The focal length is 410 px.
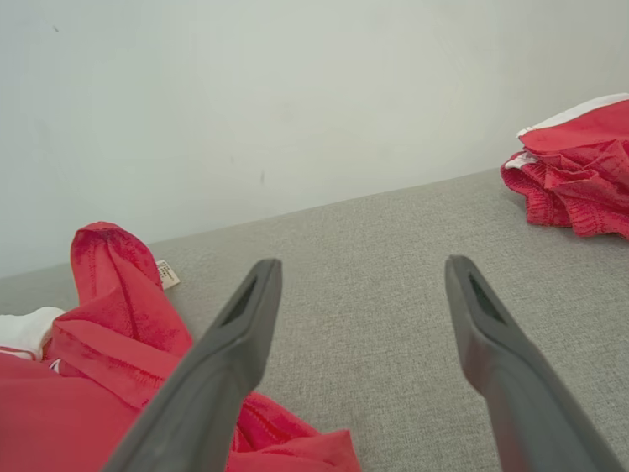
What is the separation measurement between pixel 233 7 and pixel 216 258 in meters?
0.313

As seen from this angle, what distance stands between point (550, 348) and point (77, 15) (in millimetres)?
612

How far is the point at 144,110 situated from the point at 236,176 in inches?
5.60

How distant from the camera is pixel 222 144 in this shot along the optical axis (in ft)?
1.914

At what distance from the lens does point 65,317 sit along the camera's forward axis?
0.270m

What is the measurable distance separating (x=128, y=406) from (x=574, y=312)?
9.41 inches

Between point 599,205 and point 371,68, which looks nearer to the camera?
point 599,205

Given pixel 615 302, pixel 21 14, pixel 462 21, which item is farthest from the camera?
pixel 21 14

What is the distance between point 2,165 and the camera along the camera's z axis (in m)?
0.625

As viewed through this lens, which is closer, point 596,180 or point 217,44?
point 596,180

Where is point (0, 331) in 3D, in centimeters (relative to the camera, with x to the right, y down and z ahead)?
(-23.4, 7.1, 34.1)

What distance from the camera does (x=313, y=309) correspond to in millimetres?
281

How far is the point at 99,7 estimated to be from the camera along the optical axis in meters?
0.518

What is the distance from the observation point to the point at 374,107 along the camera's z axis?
0.541 metres

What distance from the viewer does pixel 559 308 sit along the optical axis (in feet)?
0.735

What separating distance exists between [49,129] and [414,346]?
22.95 inches

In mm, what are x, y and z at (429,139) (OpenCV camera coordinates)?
(158, -133, 553)

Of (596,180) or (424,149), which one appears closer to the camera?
(596,180)

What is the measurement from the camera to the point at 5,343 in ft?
1.025

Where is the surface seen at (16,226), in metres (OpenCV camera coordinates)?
(-0.437, -0.015, 0.669)

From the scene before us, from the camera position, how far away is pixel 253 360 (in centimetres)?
8.7

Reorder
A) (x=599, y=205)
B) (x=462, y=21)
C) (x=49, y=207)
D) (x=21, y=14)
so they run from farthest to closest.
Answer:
(x=49, y=207)
(x=21, y=14)
(x=462, y=21)
(x=599, y=205)

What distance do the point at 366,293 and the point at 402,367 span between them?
0.229 feet
